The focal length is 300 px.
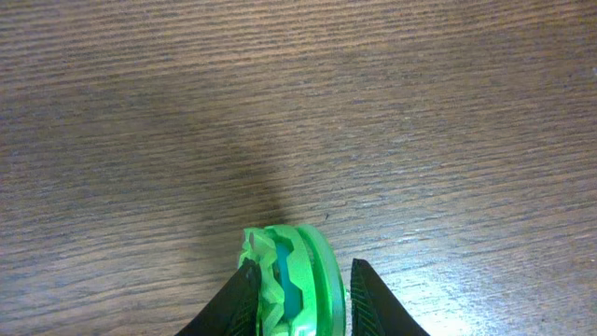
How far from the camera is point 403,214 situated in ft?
0.454

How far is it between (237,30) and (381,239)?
4.38 inches

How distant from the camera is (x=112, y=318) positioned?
0.127m

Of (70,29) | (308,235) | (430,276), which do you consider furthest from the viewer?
(430,276)

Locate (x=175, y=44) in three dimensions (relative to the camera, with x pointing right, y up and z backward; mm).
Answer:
(-49, 51, -124)

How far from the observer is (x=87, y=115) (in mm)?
122

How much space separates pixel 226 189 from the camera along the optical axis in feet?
0.425

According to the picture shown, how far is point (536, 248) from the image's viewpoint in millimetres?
147

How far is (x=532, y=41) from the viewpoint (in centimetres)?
14.1

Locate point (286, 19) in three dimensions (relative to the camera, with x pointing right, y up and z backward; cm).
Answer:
(-0.4, 6.3, -12.8)

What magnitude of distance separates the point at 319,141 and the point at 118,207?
89mm

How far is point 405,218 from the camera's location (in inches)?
5.46

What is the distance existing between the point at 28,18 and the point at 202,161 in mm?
87

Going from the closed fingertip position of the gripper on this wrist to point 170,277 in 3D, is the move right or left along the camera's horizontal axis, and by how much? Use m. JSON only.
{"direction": "left", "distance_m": 0.053}

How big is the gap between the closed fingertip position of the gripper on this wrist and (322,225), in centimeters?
4.2

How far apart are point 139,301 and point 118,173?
0.055 m

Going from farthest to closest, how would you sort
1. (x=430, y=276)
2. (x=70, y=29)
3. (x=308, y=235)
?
(x=430, y=276)
(x=70, y=29)
(x=308, y=235)

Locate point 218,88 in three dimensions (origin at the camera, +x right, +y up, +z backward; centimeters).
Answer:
(-3.2, 3.3, -12.7)

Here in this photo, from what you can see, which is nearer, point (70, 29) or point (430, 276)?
point (70, 29)

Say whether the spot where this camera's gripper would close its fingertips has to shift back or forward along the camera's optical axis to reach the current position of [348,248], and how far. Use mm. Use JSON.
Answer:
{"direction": "forward", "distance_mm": 42}

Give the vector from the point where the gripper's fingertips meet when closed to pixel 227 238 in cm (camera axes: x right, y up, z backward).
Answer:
(-2.9, 0.4, -3.6)

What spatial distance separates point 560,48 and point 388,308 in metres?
0.158

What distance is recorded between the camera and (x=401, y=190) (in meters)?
0.138

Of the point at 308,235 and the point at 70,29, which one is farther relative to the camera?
the point at 70,29

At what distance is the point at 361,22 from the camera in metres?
0.132

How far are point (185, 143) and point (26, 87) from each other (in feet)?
0.213
